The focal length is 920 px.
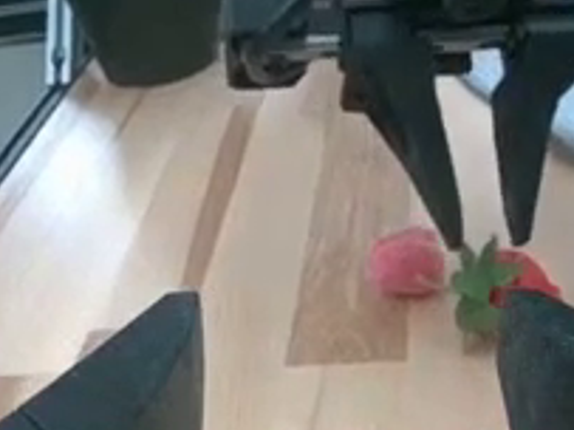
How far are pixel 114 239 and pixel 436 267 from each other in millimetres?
167

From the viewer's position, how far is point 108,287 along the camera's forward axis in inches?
16.38

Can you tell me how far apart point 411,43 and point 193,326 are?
24.8 centimetres

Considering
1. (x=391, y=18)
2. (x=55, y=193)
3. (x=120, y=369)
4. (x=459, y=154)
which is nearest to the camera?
(x=120, y=369)

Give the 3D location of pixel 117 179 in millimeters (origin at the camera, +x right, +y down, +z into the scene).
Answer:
(-93, -20, 502)

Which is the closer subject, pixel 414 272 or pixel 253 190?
pixel 414 272

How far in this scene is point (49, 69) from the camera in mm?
634

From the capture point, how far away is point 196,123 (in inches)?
21.41

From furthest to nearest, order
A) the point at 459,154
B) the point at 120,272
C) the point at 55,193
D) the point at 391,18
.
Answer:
the point at 55,193 > the point at 459,154 > the point at 120,272 > the point at 391,18

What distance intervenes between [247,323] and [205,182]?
123 mm

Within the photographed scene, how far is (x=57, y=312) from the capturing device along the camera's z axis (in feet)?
1.33

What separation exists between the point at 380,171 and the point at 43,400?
1.292 ft

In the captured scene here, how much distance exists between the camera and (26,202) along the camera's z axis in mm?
496

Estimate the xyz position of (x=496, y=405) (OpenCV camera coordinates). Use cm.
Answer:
(7.1, 6.5, 32.0)

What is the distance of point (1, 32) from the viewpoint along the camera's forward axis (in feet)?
2.44

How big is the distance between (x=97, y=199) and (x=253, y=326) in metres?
0.15

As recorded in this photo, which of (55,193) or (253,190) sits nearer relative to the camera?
(253,190)

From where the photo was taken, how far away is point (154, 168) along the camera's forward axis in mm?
504

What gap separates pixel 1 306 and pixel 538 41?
25.8cm

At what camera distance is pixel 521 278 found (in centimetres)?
34.3

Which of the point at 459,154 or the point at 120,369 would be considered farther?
the point at 459,154

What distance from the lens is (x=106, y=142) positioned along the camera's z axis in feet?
1.78

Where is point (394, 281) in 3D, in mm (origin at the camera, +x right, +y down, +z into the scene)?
(42, 26, 365)
